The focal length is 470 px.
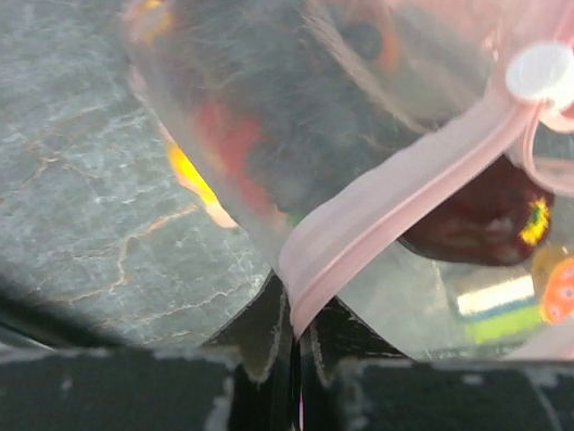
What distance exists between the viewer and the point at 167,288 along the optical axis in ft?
1.43

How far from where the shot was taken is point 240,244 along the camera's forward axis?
16.51 inches

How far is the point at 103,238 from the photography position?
422mm

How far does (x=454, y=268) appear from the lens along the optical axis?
1.320ft

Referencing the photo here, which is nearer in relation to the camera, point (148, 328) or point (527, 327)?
point (527, 327)

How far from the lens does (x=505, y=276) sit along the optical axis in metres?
0.39

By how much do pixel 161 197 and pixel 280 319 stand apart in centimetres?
33.3

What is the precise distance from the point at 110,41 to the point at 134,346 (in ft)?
0.90

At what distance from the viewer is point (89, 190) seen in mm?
409

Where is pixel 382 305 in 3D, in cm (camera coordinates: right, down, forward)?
(8.8, 8.2, 42.9)

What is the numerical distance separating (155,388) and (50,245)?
1.455 feet

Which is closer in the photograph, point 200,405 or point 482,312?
point 200,405

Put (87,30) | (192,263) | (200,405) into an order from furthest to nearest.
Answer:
(192,263), (87,30), (200,405)

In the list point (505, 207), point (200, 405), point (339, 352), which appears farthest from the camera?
point (505, 207)

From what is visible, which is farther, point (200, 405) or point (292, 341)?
point (292, 341)

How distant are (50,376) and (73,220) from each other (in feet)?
1.38

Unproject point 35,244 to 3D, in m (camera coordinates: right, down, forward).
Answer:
(-0.225, 0.026, 0.427)

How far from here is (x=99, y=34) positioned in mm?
368

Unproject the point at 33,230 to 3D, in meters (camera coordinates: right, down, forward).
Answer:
(-0.225, 0.013, 0.423)

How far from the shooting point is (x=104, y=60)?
0.37 meters

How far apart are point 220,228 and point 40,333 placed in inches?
7.28

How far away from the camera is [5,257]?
0.43 meters

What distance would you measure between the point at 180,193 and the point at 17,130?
14.3 centimetres
